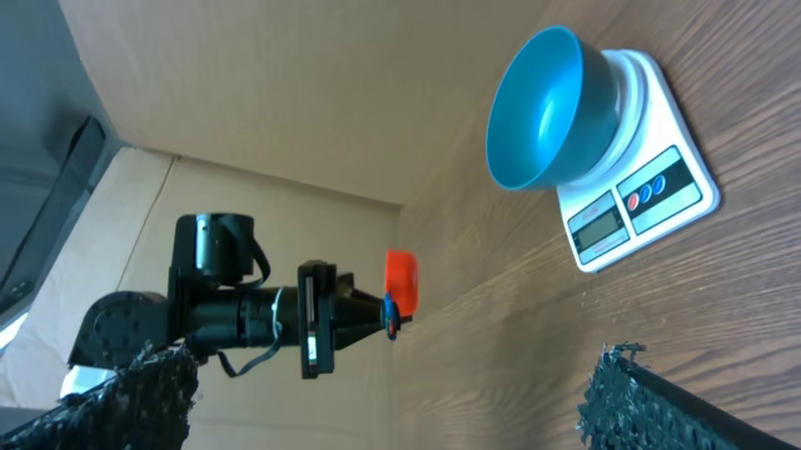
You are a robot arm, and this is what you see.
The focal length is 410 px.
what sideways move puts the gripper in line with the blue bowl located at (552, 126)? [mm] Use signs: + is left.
-180
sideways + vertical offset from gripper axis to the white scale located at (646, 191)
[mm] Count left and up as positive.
[-223, -55]
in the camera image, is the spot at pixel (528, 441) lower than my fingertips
yes
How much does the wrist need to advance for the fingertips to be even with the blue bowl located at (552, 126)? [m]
0.411
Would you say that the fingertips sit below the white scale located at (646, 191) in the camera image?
yes
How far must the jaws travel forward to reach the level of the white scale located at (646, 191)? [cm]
27.3
